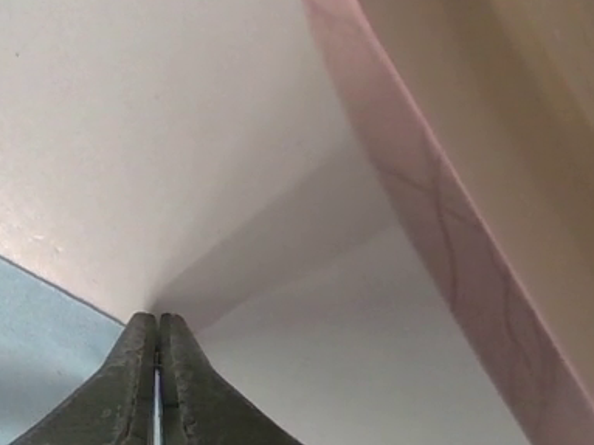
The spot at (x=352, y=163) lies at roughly 14.5 cm from the camera.
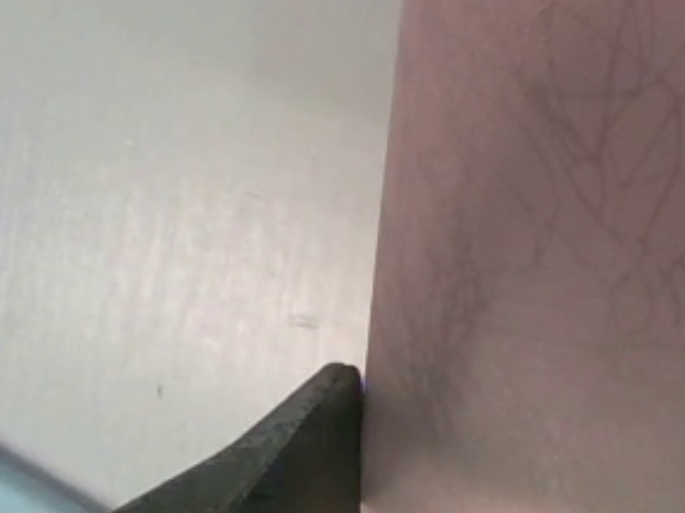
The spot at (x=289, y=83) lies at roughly 19.2 cm from the camera.
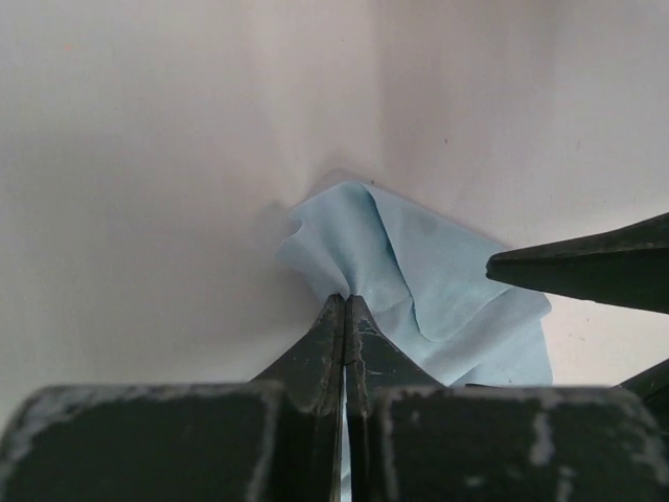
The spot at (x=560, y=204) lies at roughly 20.8 cm from the camera.
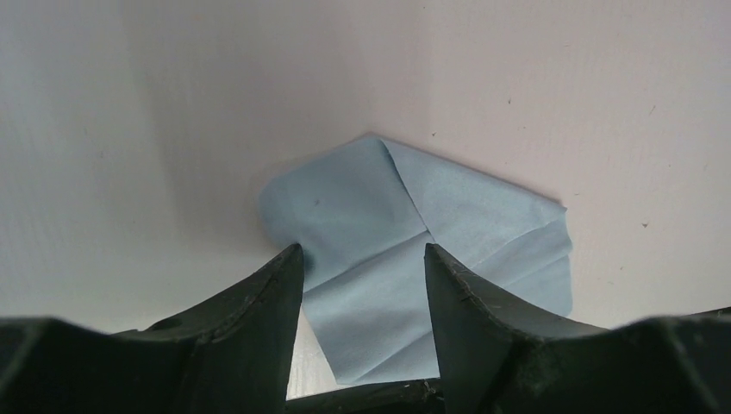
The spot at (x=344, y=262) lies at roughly 16.2 cm from the camera.
